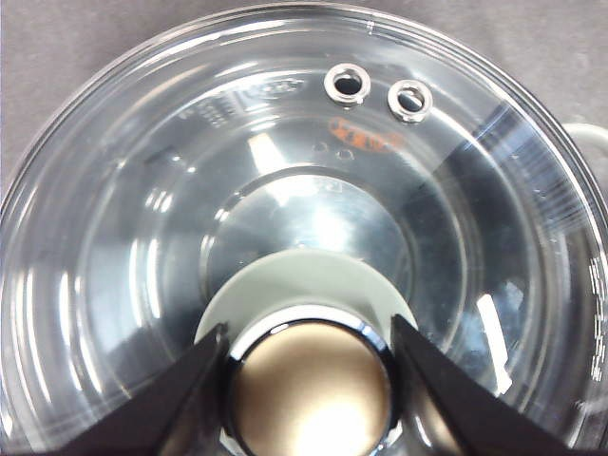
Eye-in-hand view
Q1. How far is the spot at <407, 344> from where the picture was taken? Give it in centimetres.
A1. around 8.6 cm

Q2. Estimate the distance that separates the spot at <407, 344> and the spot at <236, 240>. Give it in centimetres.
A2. around 17.6 cm

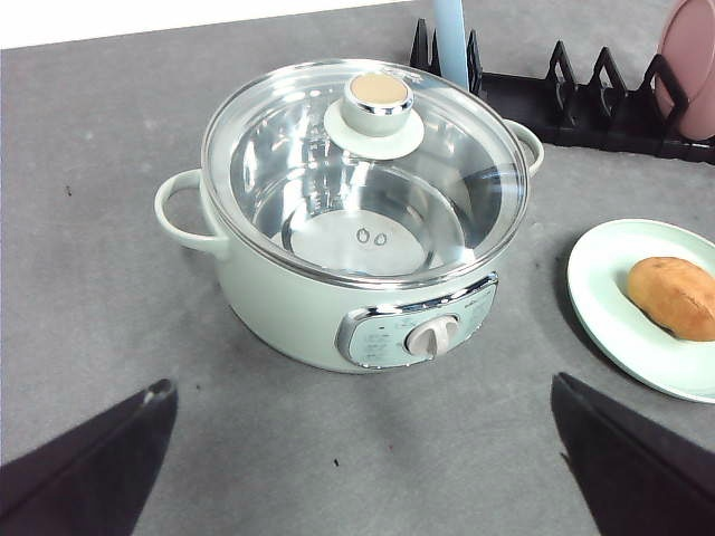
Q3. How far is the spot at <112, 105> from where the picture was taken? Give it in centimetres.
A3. around 60.4 cm

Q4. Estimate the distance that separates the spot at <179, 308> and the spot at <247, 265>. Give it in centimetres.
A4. around 14.5 cm

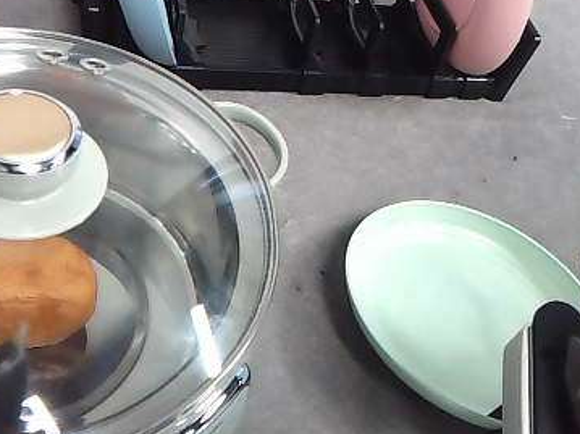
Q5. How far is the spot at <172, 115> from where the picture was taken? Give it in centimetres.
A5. around 41.8 cm

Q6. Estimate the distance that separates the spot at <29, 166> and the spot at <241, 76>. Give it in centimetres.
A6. around 36.0 cm

